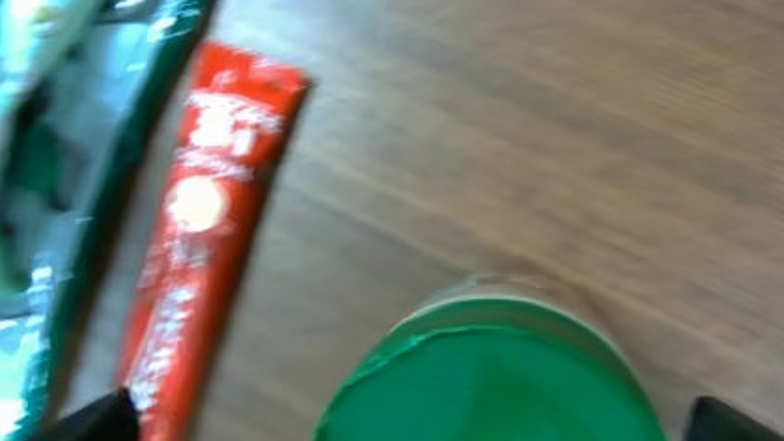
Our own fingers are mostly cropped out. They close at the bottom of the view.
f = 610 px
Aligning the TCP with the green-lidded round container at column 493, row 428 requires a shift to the right.
